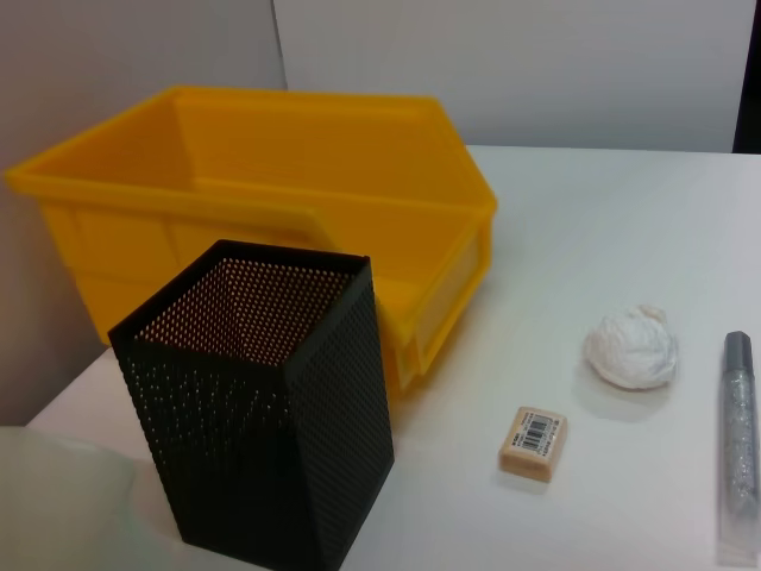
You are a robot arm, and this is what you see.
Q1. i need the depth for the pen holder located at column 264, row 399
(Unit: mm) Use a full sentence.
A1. From the viewpoint of this photo, the pen holder located at column 264, row 399 is 237 mm away.

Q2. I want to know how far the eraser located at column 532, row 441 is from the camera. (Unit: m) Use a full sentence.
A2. The eraser located at column 532, row 441 sits 0.319 m from the camera.

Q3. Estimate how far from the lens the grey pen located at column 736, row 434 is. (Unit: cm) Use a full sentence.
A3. The camera sees the grey pen located at column 736, row 434 at a depth of 31.4 cm.

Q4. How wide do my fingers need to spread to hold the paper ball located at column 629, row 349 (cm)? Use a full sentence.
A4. The paper ball located at column 629, row 349 is approximately 3.9 cm in width.

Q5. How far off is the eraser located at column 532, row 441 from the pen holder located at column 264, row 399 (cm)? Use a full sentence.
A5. The Euclidean distance from the pen holder located at column 264, row 399 to the eraser located at column 532, row 441 measures 13.7 cm.

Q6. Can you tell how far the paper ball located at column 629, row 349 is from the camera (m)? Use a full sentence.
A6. The depth of the paper ball located at column 629, row 349 is 0.343 m.

